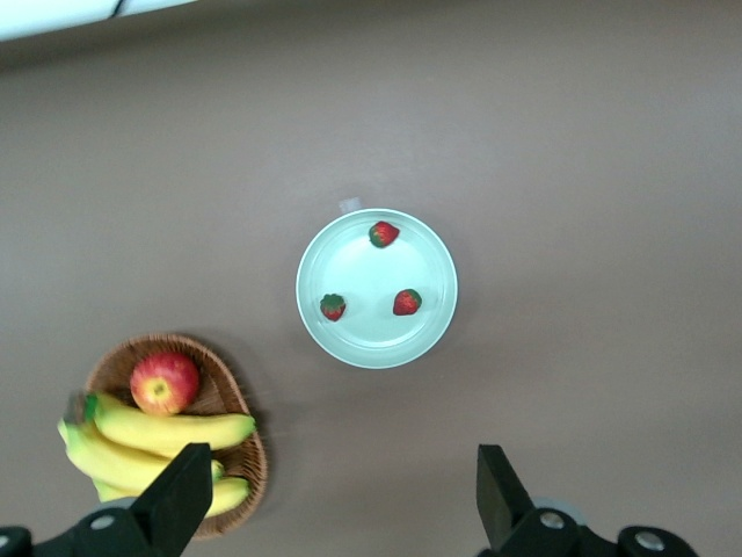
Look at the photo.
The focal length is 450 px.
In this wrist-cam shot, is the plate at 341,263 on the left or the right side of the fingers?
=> My answer: left.
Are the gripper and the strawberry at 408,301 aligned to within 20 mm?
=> No
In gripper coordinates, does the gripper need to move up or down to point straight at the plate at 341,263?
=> It's up.
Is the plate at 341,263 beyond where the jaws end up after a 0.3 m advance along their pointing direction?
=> Yes
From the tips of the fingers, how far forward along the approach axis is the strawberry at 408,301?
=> About 381 mm, forward only.
